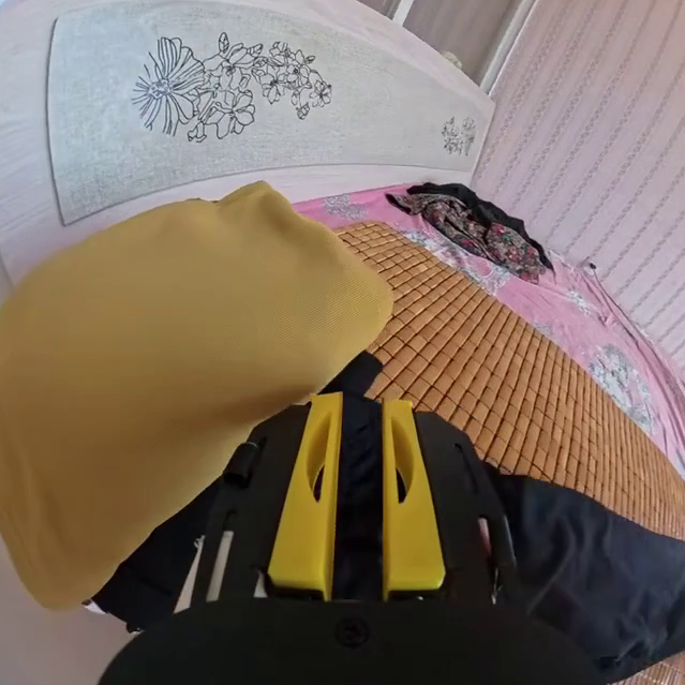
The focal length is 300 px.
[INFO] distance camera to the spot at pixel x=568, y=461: 0.36 m
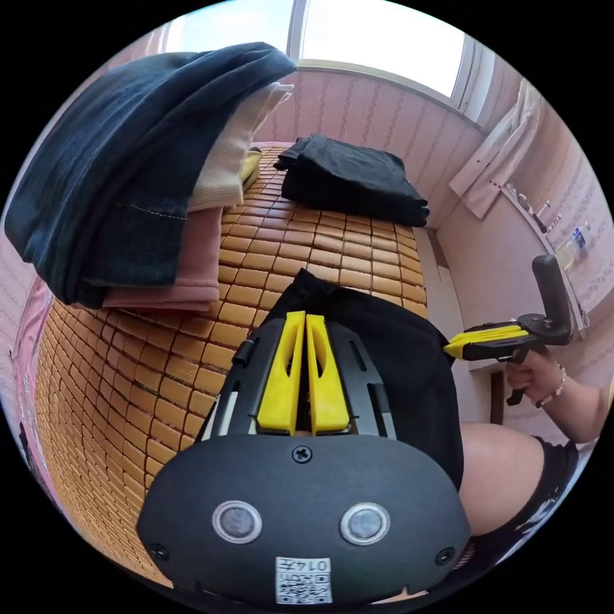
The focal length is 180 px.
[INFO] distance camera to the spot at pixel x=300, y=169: 0.23 m
